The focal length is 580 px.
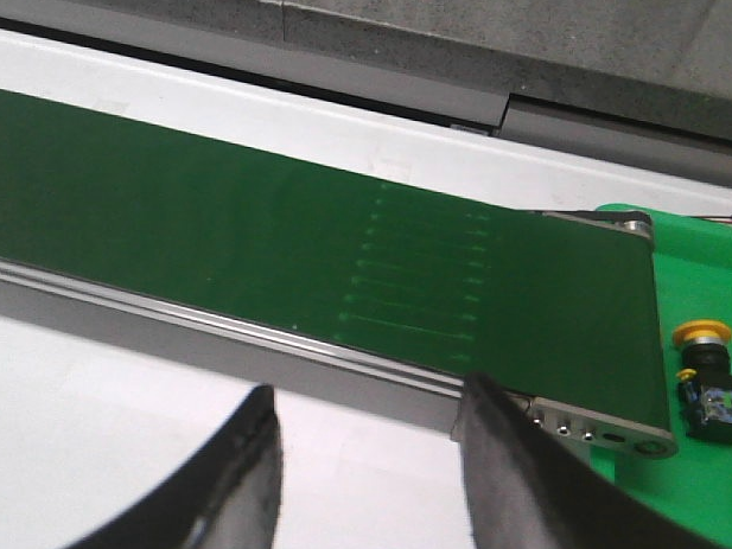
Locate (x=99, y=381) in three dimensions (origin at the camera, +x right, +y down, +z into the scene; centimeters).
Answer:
(-17.1, 6.8, 37.7)

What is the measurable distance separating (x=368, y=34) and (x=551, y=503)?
0.51 meters

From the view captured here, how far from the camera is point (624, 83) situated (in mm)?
499

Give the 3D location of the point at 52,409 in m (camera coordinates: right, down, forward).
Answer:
(-0.192, 0.083, 0.362)

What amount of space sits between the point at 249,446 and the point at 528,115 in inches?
21.14

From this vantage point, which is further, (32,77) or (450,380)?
(32,77)

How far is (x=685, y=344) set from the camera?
1.361 ft

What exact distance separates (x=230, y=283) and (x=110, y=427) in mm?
115

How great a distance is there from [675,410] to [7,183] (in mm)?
470

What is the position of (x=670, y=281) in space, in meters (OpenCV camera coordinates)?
(0.246, 0.006, 0.476)

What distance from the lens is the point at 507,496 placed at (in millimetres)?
86

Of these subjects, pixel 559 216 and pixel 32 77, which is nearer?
pixel 559 216

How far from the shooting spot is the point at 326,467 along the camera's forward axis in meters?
0.36

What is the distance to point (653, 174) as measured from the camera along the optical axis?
0.56 meters

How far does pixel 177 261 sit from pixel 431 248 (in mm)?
161

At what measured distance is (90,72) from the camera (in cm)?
58.5

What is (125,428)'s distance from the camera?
36.0 centimetres

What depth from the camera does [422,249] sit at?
38.3 cm

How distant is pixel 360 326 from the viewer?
34.0cm

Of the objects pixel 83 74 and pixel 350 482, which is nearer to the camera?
pixel 350 482

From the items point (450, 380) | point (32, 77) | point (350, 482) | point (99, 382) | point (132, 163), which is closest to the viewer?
point (450, 380)

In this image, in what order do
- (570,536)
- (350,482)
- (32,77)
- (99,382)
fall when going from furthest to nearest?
(32,77) > (99,382) > (350,482) > (570,536)

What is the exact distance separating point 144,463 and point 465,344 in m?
0.20
